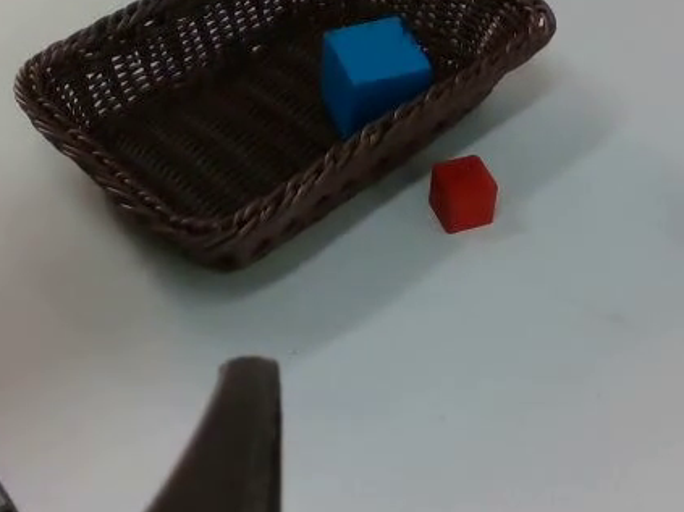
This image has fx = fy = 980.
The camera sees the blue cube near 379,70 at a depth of 56.3 centimeters.
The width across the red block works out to 3.9 centimeters.
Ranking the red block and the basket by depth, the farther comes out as the basket.
